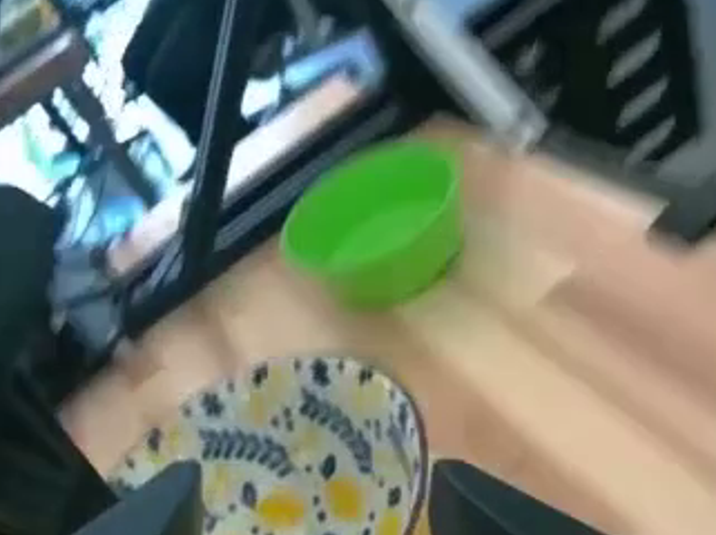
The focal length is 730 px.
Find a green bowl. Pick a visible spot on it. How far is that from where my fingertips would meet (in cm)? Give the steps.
Where the fingertips would meet: at (322, 499), depth: about 11.0 cm
Green bowl: at (391, 257), depth: about 41.7 cm
Ahead = object depth - fingertip depth = 41.7 - 11.0 = 30.7 cm
Right of the fingertips: about 6.8 cm
Down from the fingertips: about -8.6 cm
Total distance = sqrt(ahead^2 + right^2 + down^2) = sqrt(30.7^2 + 6.8^2 + (-8.6)^2) = 32.6 cm
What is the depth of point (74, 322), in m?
0.586
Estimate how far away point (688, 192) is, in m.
0.377
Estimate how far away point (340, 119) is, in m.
0.624
